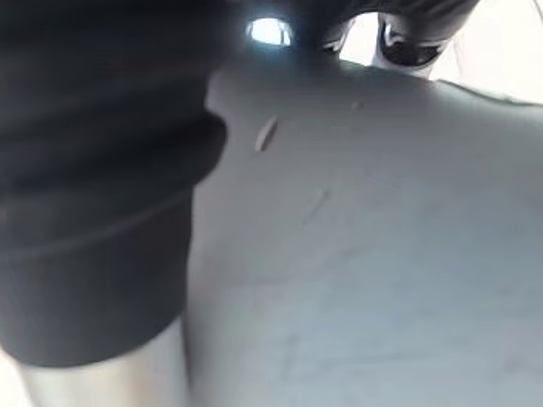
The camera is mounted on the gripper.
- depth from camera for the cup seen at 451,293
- approximately 8.1 centimeters
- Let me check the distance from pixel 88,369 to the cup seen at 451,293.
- approximately 5.8 centimeters
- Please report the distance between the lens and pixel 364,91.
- approximately 9.9 centimeters
